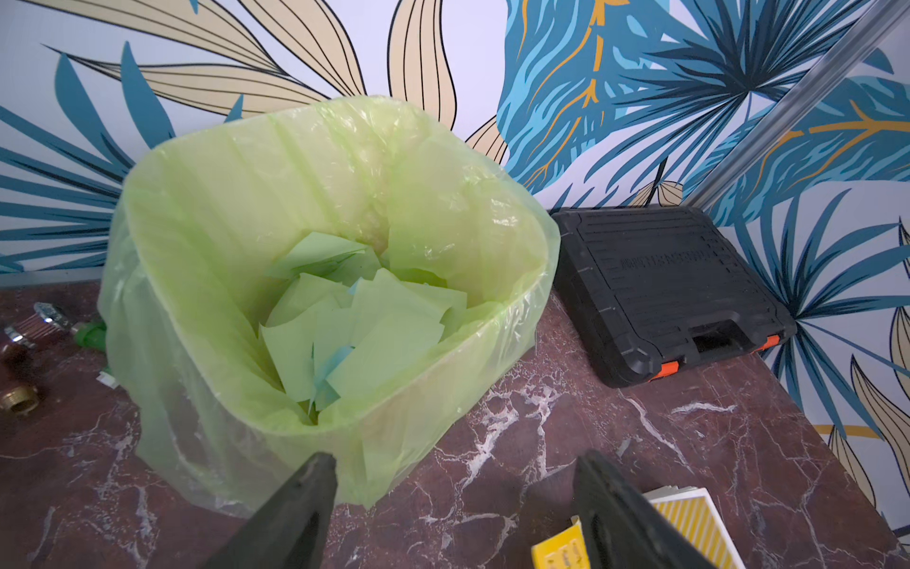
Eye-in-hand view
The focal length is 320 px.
Is the pale green sticky note seen at (403,334) leftward or rightward of the gripper?
a: left
b: right
a
Operator question: is the green-bagged bin seen at (355,169) on the right of the gripper?
a: Yes
b: No
b
Where along the depth axis is the pale green sticky note seen at (403,334), counting from the camera?
a: 10.2 inches
b: 20.2 inches
c: 39.9 inches
a
If the gripper moves 7 inches in the direction it points, is it still short of the green-bagged bin seen at (355,169), or not?
a: No
b: Yes
b
